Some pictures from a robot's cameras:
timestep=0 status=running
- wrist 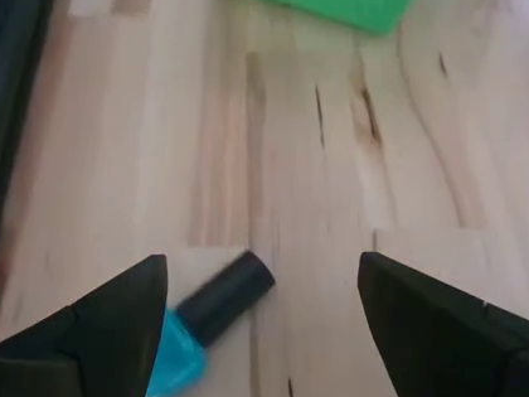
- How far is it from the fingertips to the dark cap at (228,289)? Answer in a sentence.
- From the fingertips, the distance to the dark cap at (228,289) comes to 3.0 cm.
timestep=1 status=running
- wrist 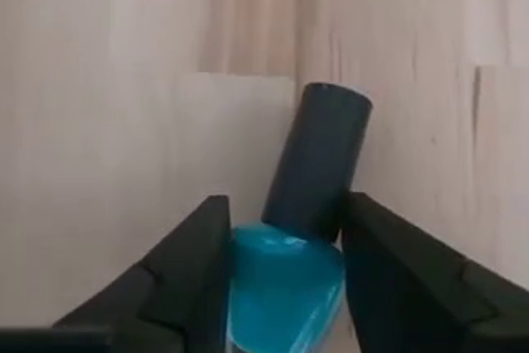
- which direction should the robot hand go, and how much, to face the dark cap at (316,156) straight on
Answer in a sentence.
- Relative to where the gripper currently aims, the dark cap at (316,156) lies 0.4 cm to the right and 1.6 cm up.
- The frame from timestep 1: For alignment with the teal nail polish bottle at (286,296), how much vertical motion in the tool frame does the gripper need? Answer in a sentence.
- The tool-frame vertical offset from the gripper line to the teal nail polish bottle at (286,296) comes out to 0.4 cm down.
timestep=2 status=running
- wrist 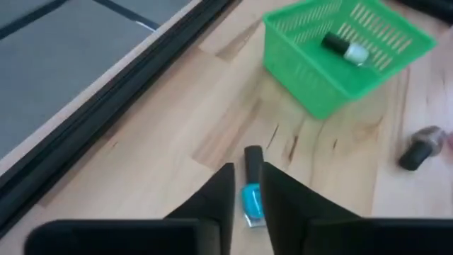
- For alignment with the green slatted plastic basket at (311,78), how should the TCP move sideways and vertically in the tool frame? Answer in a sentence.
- You point straight at the green slatted plastic basket at (311,78) after moving 6.3 cm to the right and 2.9 cm up.
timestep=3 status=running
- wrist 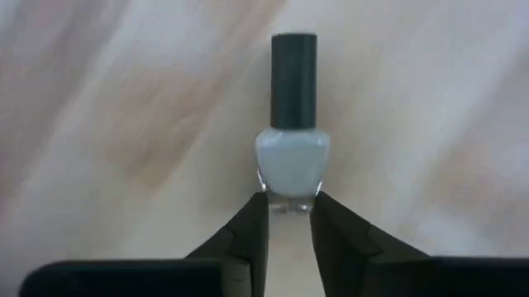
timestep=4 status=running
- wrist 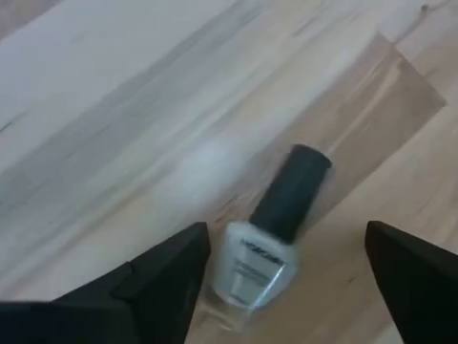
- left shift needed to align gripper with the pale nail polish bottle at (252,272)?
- yes
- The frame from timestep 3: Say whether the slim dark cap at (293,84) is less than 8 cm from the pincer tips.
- yes
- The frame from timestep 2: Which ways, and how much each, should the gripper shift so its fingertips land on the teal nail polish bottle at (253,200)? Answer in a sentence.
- For the tool tip to get to the teal nail polish bottle at (253,200), move it 0.9 cm to the right, 5.4 cm down and 4.8 cm forward.
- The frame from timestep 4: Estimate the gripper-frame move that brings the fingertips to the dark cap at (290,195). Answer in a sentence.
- The gripper-frame move from the fingertips to the dark cap at (290,195) is 0.0 cm to the right, 1.1 cm up and 0.4 cm forward.
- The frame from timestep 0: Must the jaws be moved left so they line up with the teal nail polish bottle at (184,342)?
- yes
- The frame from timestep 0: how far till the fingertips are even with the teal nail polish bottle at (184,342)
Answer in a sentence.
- The along-axis distance from the fingertips to the teal nail polish bottle at (184,342) works out to 0.6 cm.
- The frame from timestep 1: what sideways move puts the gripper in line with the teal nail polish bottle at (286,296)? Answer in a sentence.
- The off-center distance of the teal nail polish bottle at (286,296) from the gripper centerline is 0.2 cm to the left.
